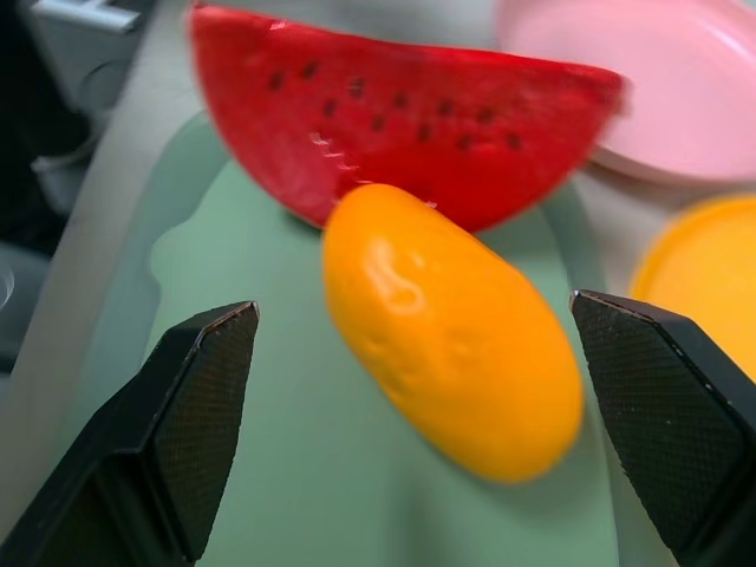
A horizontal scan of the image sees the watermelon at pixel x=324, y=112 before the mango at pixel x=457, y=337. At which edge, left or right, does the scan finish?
right
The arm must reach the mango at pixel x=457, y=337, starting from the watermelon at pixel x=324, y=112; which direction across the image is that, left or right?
right
